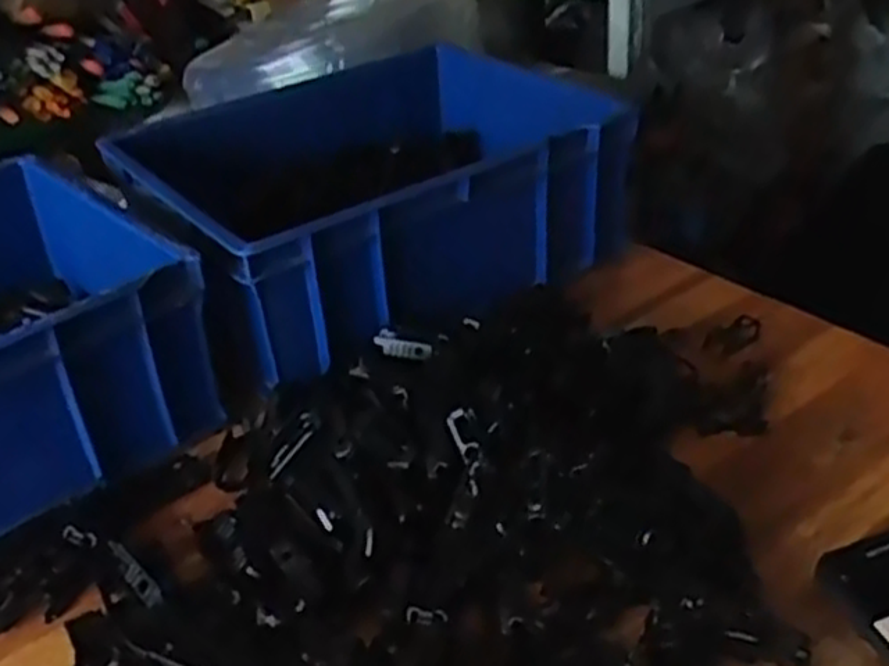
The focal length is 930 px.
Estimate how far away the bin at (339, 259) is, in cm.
72.9
